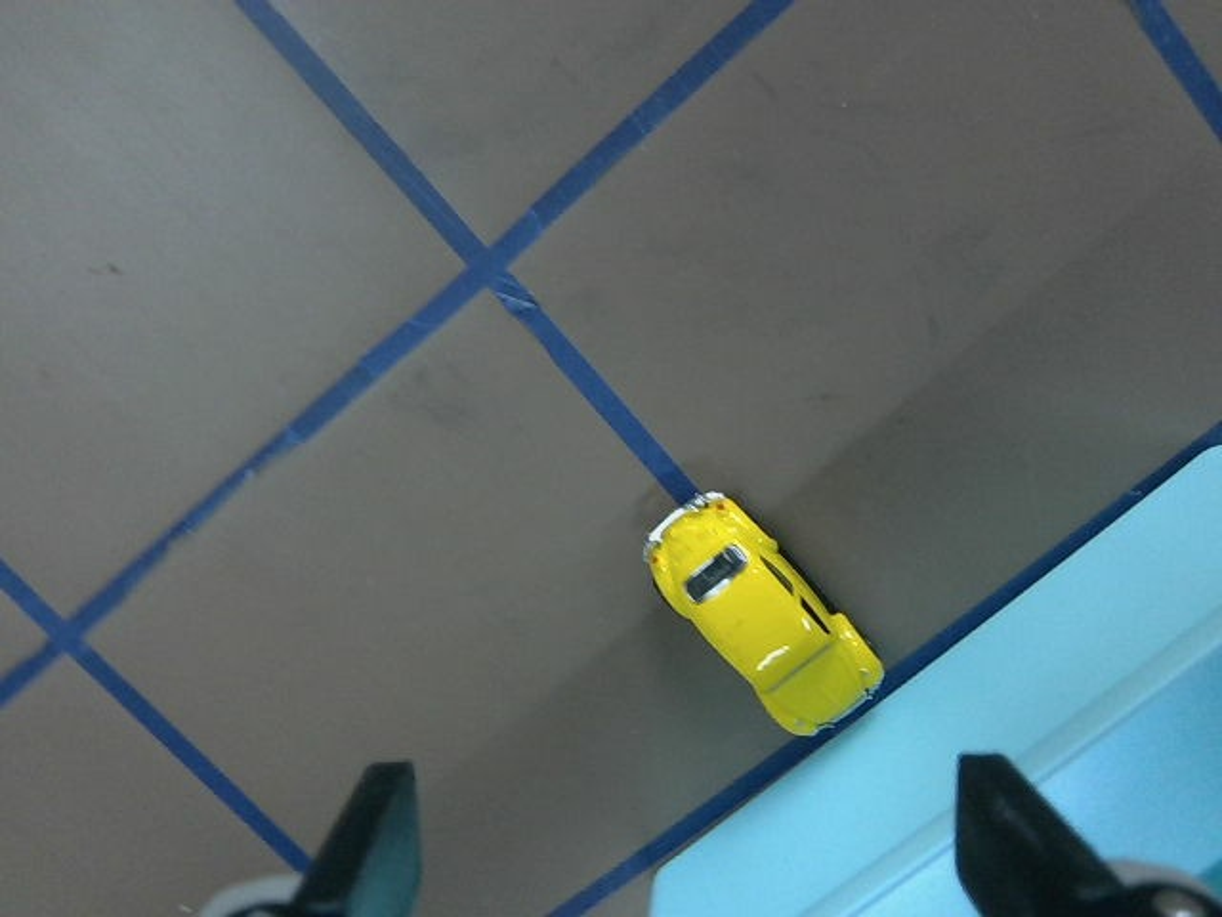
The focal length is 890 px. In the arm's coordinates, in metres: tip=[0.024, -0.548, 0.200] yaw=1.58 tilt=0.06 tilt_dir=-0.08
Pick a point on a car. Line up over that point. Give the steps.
Car: pixel (718, 568)
Spot straight below the gripper: (647, 517)
Gap right in the picture ≈ 0.025 m
Gap up in the picture ≈ -0.013 m
Picture right, in the arm's axes = (cos(yaw), sin(yaw)) = (cos(1.58), sin(1.58)) = (-0.009, 1.000)
Picture up, in the arm's axes = (-sin(yaw), cos(yaw)) = (-1.000, -0.009)
Move = gap right · picture right + gap up · picture up = 0.025 · (-0.009, 1.000) + (-0.013) · (-1.000, -0.009) = (0.013, 0.025) m
Goal = tip + move = (0.024, -0.548) + (0.013, 0.025) = (0.037, -0.523) m
Distance to move = √(0.013² + 0.025²) = 0.028 m
Lined up to begin with (within 0.02 m)? 0.028 ≥ 0.02, so no
